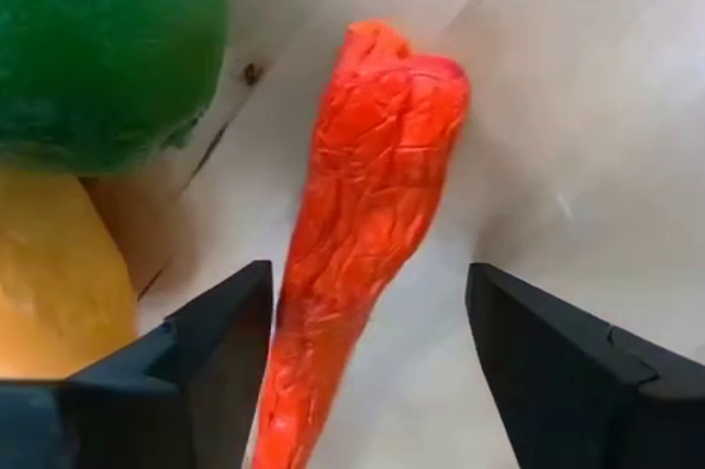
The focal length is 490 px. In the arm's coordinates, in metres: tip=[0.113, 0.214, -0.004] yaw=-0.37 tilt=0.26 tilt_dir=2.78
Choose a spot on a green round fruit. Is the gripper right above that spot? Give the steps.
Green round fruit: pixel (27, 37)
Spot straight below the gripper: (379, 286)
Gap right in the picture: about -0.037 m
Gap up in the picture: about 0.054 m
Picture right, in the arm's axes = (cos(yaw), sin(yaw)) = (cos(-0.37), sin(-0.37)) = (0.932, -0.362)
Picture up, in the arm's axes = (-sin(yaw), cos(yaw)) = (0.362, 0.932)
Move = gap right * picture right + gap up * picture up = -0.037 * (0.932, -0.362) + 0.054 * (0.362, 0.932) = (-0.015, 0.064) m
New position = tip + move = (0.113, 0.214) + (-0.015, 0.064) = (0.098, 0.278) m
Distance to move = sqrt((-0.015)^2 + 0.064^2) = 0.066 m
Lined up (within 0.02 m)? 0.066 >= 0.02, so no
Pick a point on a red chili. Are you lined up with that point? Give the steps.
Red chili: pixel (362, 227)
Spot straight below the gripper: (379, 286)
Gap right in the picture: about -0.002 m
Gap up in the picture: about 0.020 m
Picture right, in the arm's axes = (cos(yaw), sin(yaw)) = (cos(-0.37), sin(-0.37)) = (0.932, -0.362)
Picture up, in the arm's axes = (-sin(yaw), cos(yaw)) = (0.362, 0.932)
Move = gap right * picture right + gap up * picture up = -0.002 * (0.932, -0.362) + 0.020 * (0.362, 0.932) = (0.005, 0.019) m
New position = tip + move = (0.113, 0.214) + (0.005, 0.019) = (0.118, 0.233) m
Distance to move = sqrt(0.005^2 + 0.019^2) = 0.01965 m
Lined up (within 0.02 m)? 0.01965 < 0.02, so yes
